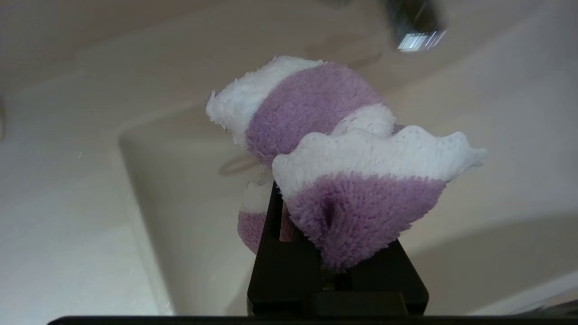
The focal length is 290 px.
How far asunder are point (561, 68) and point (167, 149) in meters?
0.538

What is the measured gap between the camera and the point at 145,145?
358 mm

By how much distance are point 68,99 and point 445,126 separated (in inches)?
21.58

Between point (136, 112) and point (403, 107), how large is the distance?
362 mm

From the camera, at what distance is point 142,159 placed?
0.346 meters

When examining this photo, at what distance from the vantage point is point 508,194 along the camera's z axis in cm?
39.7

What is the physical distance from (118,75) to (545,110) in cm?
57.0

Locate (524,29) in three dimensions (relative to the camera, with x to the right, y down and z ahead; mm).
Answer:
(321, -188, 399)

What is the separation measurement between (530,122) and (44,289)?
70.3 cm

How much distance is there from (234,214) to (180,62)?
205mm

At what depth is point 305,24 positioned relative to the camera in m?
0.355

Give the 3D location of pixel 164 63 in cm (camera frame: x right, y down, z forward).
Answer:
(-15.3, -12.5, 35.9)

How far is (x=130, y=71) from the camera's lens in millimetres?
359

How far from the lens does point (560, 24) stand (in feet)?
1.248

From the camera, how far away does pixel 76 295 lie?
1.251 feet

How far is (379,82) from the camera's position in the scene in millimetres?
426

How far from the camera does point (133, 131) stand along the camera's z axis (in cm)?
35.0

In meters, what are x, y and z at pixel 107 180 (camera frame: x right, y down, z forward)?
(-0.253, 0.020, 0.406)
